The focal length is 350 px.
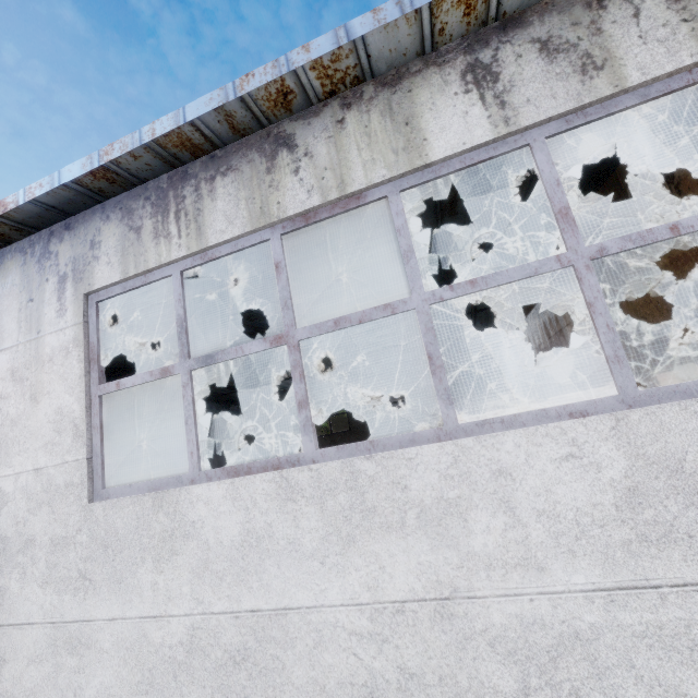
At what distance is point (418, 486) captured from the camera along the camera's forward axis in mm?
2404

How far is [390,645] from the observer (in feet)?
7.55

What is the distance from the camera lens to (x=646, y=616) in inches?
76.7

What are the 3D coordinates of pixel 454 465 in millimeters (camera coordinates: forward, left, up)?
(2357, -711, -785)

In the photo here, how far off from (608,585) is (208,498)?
2.79 metres

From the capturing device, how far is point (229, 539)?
2.76 meters

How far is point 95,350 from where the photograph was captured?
11.8 ft

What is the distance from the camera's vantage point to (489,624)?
2.16 meters

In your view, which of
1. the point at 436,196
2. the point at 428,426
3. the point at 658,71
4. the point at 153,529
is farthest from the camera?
the point at 428,426

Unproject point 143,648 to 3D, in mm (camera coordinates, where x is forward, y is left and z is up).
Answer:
(2836, 1671, -2433)

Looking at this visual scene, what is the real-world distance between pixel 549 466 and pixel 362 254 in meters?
5.54

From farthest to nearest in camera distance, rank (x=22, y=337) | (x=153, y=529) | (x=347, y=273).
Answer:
(x=347, y=273)
(x=22, y=337)
(x=153, y=529)

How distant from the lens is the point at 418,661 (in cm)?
224

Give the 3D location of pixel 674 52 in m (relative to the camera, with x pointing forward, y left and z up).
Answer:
(2.35, -2.19, 1.99)

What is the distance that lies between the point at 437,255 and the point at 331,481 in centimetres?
668

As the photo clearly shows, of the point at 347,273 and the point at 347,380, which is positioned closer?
the point at 347,273

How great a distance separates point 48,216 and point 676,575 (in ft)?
20.0

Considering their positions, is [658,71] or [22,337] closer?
[658,71]

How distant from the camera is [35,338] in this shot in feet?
12.5

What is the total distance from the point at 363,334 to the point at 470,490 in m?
10.9

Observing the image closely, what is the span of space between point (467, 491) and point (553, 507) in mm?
505

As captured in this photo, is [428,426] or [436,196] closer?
[436,196]

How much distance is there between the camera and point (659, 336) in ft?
18.9
